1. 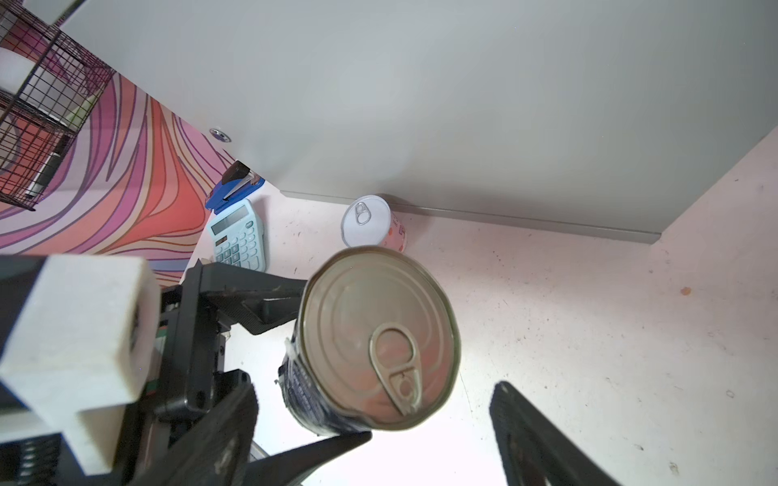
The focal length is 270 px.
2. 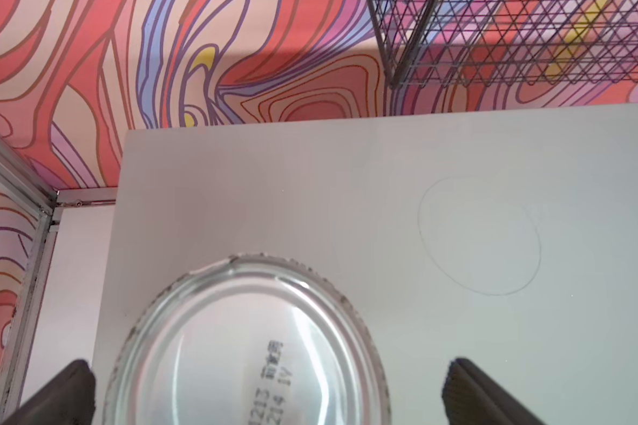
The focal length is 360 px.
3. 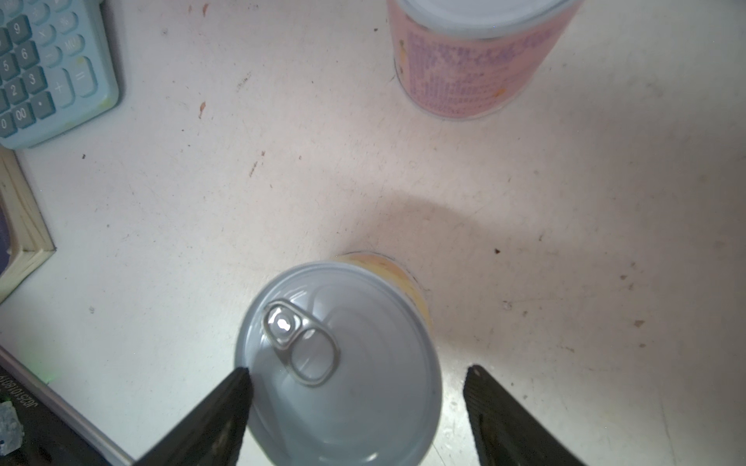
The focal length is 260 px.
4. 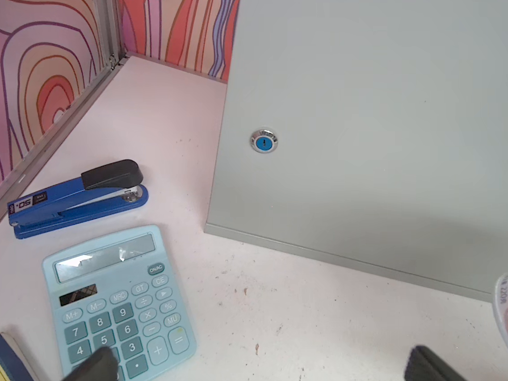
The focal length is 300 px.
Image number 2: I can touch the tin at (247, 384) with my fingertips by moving 0.5 cm left, 0.9 cm up and 0.6 cm back.
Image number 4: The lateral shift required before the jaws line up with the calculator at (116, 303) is 14.8 cm left.
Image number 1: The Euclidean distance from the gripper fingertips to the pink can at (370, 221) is 27.0 cm.
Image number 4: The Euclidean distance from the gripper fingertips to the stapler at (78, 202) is 34.7 cm.
